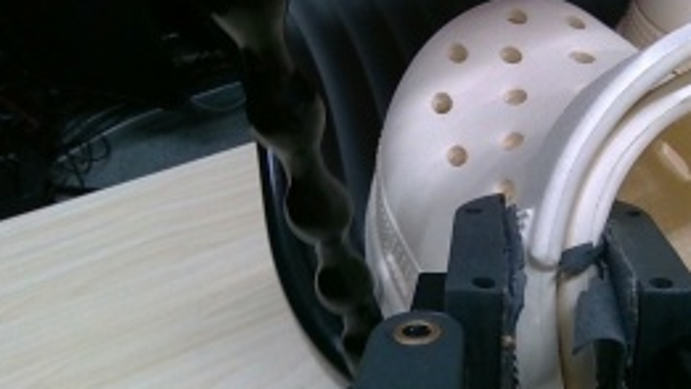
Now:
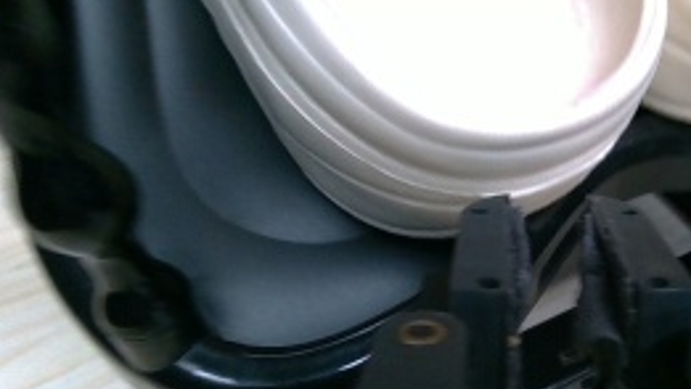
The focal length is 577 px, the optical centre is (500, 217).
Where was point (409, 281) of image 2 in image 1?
hidden
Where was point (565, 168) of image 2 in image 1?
hidden
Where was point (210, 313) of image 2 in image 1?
hidden
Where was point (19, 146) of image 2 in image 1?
[332, 259]
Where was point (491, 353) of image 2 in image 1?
on the gripper
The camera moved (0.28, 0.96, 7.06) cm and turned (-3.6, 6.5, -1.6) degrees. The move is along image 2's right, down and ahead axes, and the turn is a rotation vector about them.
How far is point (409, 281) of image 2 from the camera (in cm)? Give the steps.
Same point in image 1: hidden, so can't triangulate
Estimated depth ≈ 12.3 cm
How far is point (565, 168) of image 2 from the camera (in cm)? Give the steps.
Same point in image 1: hidden, so can't triangulate
Estimated depth ≈ 12.1 cm
